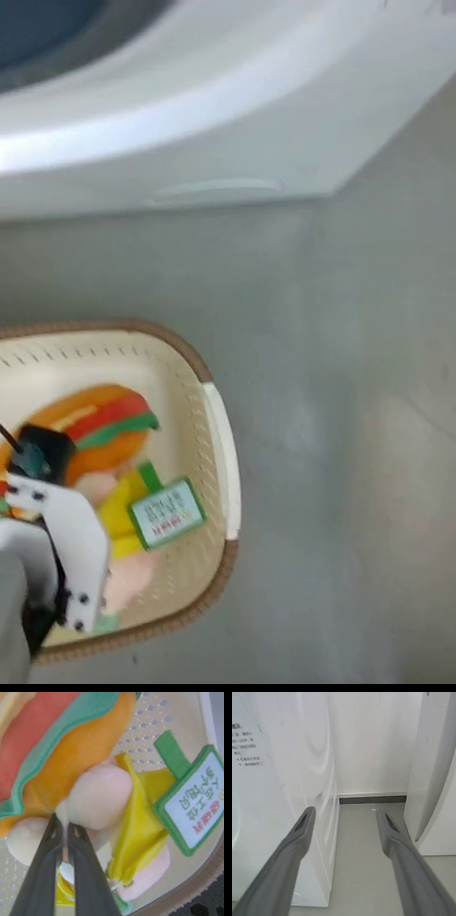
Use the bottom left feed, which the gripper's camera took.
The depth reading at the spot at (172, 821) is 9.3 cm.
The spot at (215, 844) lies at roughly 14.8 cm from the camera.
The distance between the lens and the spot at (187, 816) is 9.7 cm.
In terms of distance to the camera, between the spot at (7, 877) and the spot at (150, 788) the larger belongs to the spot at (7, 877).
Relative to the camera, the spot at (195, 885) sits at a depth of 14.4 cm.
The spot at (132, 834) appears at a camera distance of 9.0 cm.
